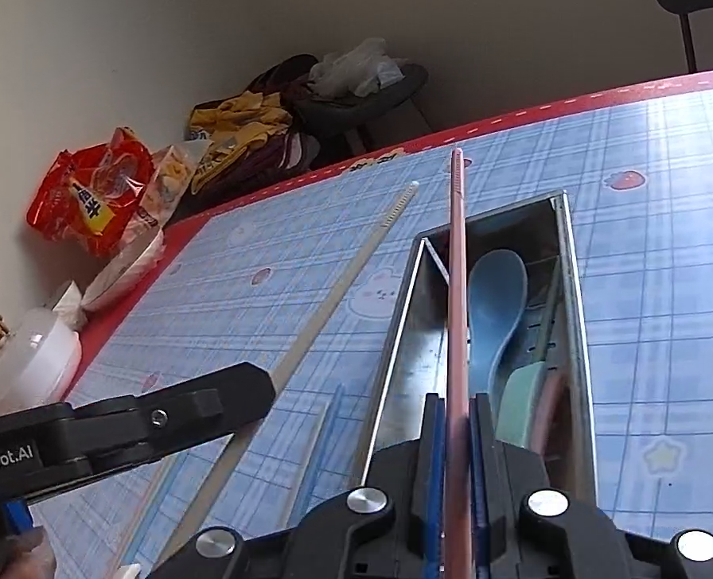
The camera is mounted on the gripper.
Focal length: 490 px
Depth-wise, of point (67, 51) and point (531, 134), the nearer is point (531, 134).
The distance between the camera and point (414, 21) comes out to 112.5 cm.
Looking through the camera, point (407, 461) is about 9.2 cm away.
The camera is separated from point (243, 126) by 110.5 cm.
Seen from the camera, point (134, 154) lies at a depth of 87.4 cm.
